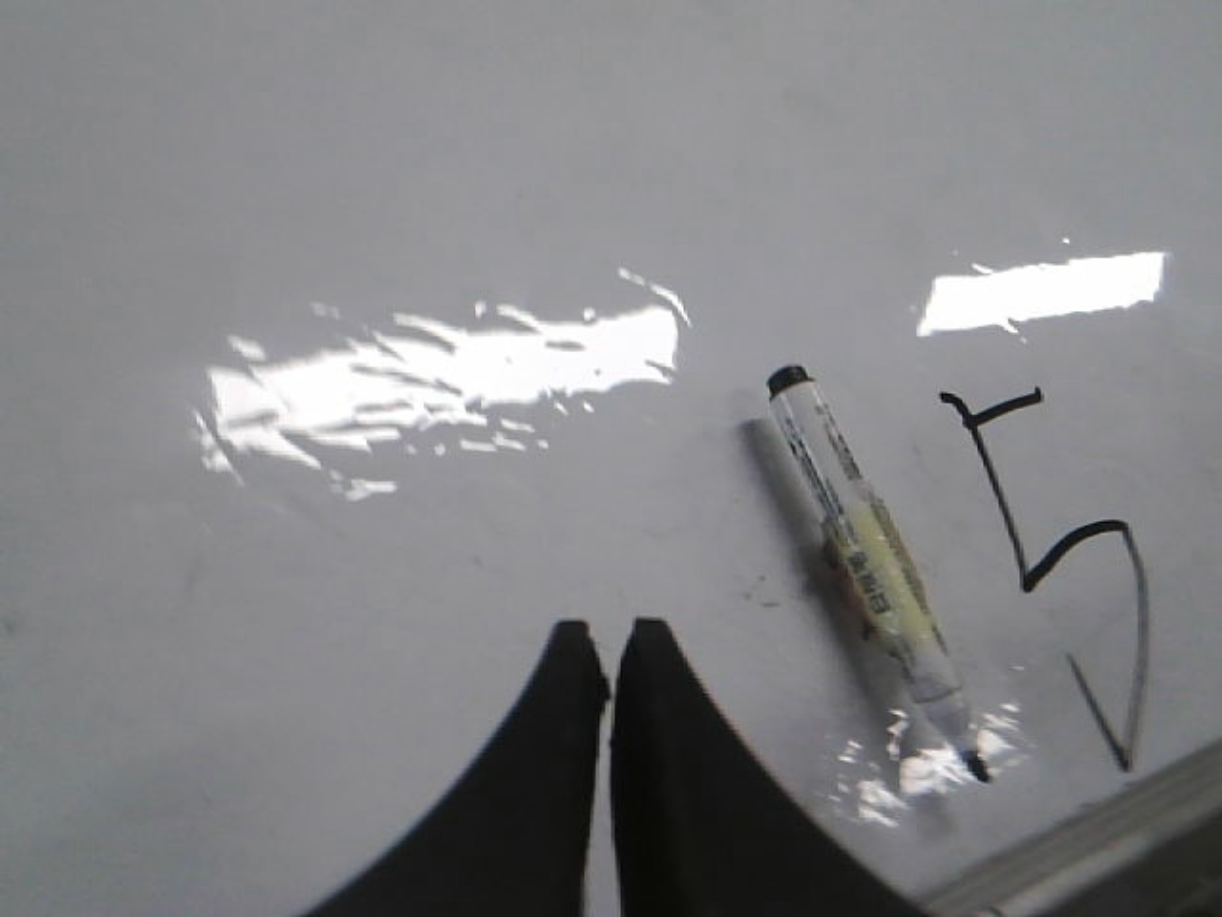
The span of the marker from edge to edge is 0.021m.
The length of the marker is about 0.137m.
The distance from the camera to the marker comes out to 0.282m.
